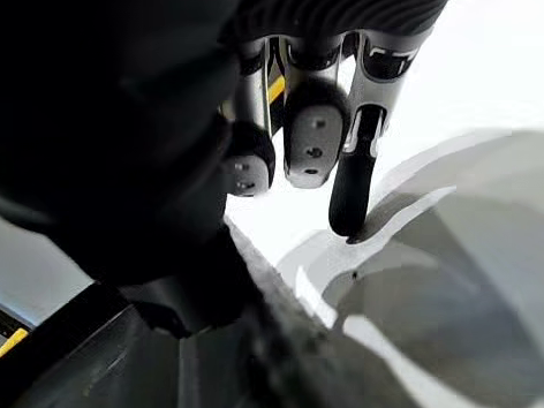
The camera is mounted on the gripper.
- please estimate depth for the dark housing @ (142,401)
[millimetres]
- The range from the camera to the dark housing @ (142,401) is 70 mm.
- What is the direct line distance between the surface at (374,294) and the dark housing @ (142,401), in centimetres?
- The direct distance between the surface at (374,294) and the dark housing @ (142,401) works out to 8.1 cm.
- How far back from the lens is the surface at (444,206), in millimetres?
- The surface at (444,206) sits 129 mm from the camera.
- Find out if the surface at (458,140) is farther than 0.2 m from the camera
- No
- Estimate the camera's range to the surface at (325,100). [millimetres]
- The z-distance from the camera to the surface at (325,100) is 98 mm.
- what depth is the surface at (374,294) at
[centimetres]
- The distance between the lens and the surface at (374,294) is 12.1 cm.
